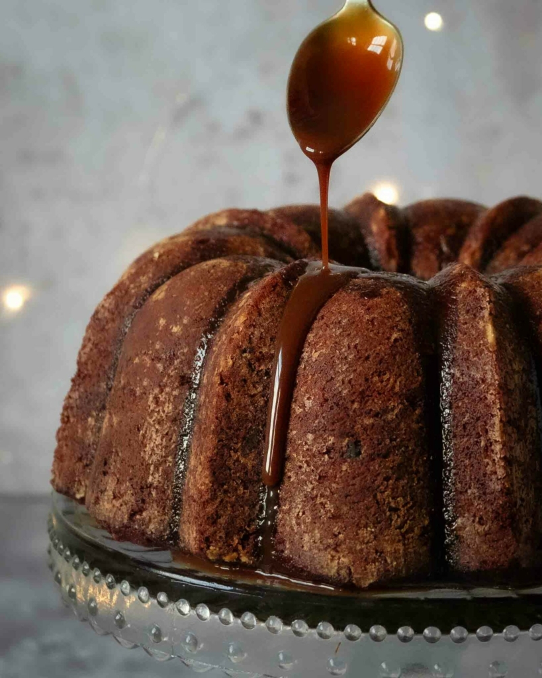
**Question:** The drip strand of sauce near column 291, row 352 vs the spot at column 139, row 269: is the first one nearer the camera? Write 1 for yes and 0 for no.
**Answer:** 1

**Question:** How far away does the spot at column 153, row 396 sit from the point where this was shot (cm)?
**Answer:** Depth: 42.8 cm.

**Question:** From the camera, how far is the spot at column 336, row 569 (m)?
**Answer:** Roughly 0.389 m from the viewpoint.

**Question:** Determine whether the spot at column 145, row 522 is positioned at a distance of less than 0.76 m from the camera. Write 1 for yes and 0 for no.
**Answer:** 1

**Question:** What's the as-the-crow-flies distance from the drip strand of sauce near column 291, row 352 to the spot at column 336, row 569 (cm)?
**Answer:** Roughly 6.4 cm.

